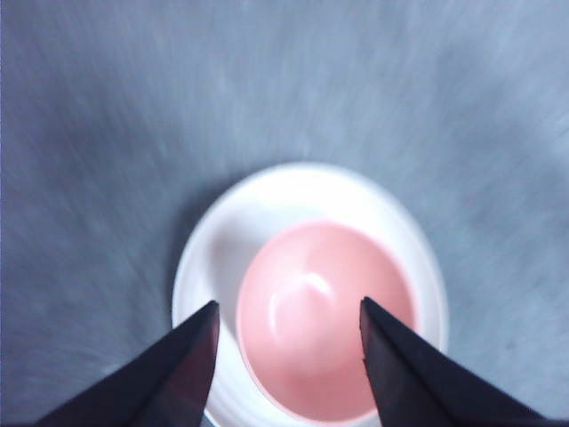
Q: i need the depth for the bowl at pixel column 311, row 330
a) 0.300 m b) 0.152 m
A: a) 0.300 m
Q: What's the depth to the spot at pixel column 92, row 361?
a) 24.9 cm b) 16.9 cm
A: a) 24.9 cm
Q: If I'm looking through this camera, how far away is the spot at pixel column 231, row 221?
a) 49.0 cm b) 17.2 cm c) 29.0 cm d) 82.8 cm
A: c) 29.0 cm
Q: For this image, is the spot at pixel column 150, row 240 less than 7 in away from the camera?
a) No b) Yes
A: a) No
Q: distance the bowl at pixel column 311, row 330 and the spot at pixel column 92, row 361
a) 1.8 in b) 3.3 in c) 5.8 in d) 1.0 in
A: c) 5.8 in
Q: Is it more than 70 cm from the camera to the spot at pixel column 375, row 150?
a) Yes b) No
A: b) No
